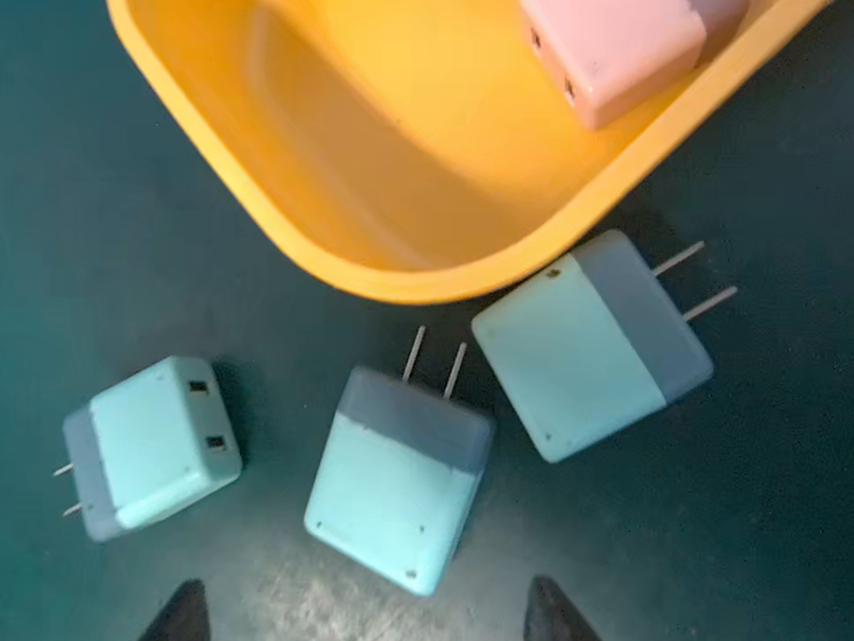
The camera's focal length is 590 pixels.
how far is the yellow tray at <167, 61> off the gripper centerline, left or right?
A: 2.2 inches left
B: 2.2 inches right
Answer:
A
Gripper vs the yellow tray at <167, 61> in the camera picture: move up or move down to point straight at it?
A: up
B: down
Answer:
A
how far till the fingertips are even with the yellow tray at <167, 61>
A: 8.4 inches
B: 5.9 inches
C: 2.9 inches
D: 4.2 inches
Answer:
D
